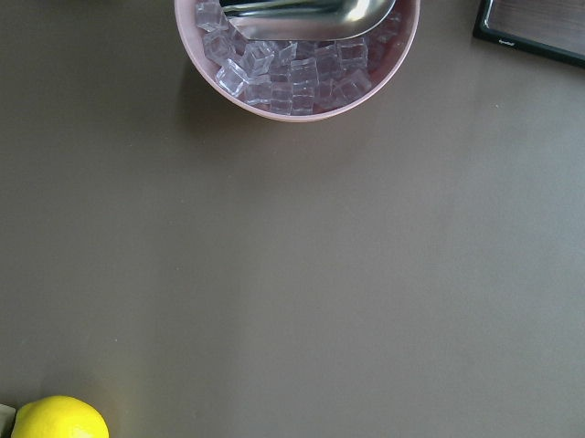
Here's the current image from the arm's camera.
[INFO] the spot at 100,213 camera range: 43.4 cm.
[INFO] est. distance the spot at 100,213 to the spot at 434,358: 37.5 cm.
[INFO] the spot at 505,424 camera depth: 43.4 cm.
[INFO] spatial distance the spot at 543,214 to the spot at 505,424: 22.1 cm.
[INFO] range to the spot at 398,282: 43.6 cm.
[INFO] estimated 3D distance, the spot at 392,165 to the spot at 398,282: 12.1 cm.
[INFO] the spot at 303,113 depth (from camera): 38.8 cm.
